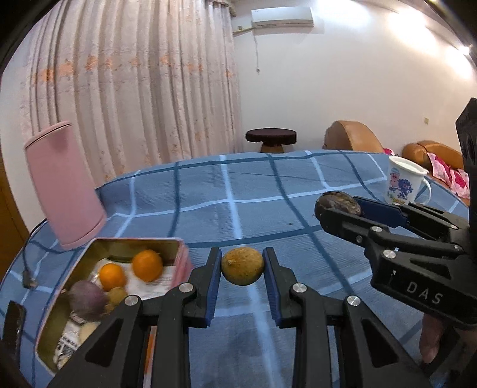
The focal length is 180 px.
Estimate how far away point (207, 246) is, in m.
0.245
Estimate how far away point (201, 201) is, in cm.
34.2
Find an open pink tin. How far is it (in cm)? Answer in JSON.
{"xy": [182, 254], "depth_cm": 17.4}
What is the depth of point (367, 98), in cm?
172.7
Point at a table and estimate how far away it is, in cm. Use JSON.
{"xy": [268, 191], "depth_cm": 35.9}
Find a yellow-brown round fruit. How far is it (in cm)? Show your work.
Position in the image: (242, 266)
Opposite edges: (242, 246), (242, 286)
Size in the image = 286 - 246 = 40 px
Actual size ≈ 2.5 cm
Depth = focal length * actual size / size in the image = 180 * 2.5 / 40 = 11.2 cm
